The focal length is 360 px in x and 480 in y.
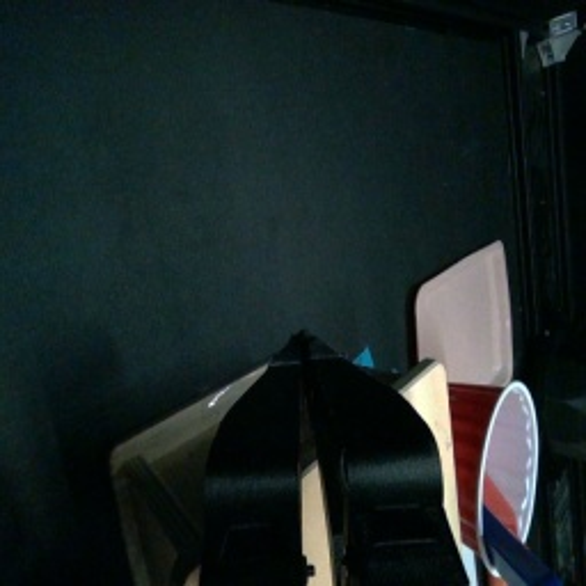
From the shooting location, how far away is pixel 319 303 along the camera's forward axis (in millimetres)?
263

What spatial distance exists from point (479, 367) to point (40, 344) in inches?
16.41

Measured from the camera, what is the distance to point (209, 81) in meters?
0.207

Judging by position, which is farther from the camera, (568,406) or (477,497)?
(568,406)

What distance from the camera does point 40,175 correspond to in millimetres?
160

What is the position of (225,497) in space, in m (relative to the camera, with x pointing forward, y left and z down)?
(0.070, 0.013, 0.030)

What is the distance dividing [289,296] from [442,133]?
22.1cm

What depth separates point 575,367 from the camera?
1.591 ft

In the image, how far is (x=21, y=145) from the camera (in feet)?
0.510

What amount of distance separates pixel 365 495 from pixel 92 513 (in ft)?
0.541

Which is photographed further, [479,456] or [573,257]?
[573,257]

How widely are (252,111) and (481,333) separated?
0.329 meters

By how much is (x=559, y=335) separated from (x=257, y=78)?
1.693ft

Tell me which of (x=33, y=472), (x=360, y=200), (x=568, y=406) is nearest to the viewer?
(x=33, y=472)

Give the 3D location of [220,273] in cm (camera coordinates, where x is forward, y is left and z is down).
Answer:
(21.5, 4.3, -0.9)

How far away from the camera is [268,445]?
7.5 cm

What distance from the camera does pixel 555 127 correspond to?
0.528 meters

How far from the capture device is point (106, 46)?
0.174 m

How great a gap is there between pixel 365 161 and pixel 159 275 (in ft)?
0.579

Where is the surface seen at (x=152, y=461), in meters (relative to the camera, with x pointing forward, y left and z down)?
(0.188, 0.075, 0.067)

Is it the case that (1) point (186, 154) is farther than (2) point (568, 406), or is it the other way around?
(2) point (568, 406)

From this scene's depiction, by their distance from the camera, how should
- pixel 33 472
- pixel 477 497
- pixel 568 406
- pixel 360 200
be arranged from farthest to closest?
pixel 568 406 → pixel 360 200 → pixel 477 497 → pixel 33 472

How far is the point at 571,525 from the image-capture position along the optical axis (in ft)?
2.088
